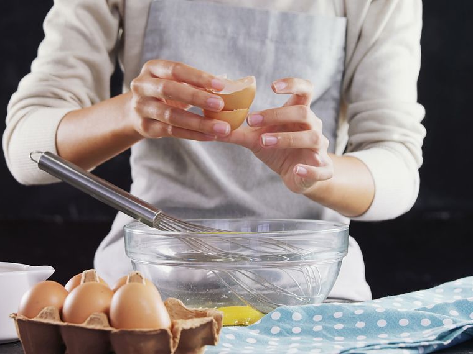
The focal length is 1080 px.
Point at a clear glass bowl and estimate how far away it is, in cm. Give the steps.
Pixel: (241, 261)
Endpoints: (132, 261), (340, 263)
Apparent size = sqrt((340 - 132)**2 + (263 - 261)**2) = 208 px
Real size ~ 18.8 cm
Depth = focal length * real size / apparent size = 1080 * 18.8 / 208 = 97.6 cm
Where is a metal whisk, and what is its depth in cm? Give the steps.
Pixel: (200, 242)
Endpoints: (30, 155), (313, 294)
Apparent size = sqrt((313 - 30)**2 + (294 - 155)**2) = 315 px
Real size ~ 28.6 cm
Depth = focal length * real size / apparent size = 1080 * 28.6 / 315 = 98.1 cm
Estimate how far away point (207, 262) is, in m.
0.950
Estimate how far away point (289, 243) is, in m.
0.960
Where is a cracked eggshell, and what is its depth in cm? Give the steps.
Pixel: (238, 93)
Endpoints: (208, 91), (256, 86)
Apparent size = sqrt((256 - 208)**2 + (91 - 86)**2) = 48 px
Real size ~ 4.8 cm
Depth = focal length * real size / apparent size = 1080 * 4.8 / 48 = 108.0 cm
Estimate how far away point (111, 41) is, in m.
1.425
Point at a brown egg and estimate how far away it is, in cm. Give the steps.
Pixel: (138, 308)
Endpoints: (110, 302), (168, 313)
Apparent size = sqrt((168 - 110)**2 + (313 - 302)**2) = 59 px
Real size ~ 4.4 cm
Depth = focal length * real size / apparent size = 1080 * 4.4 / 59 = 80.5 cm
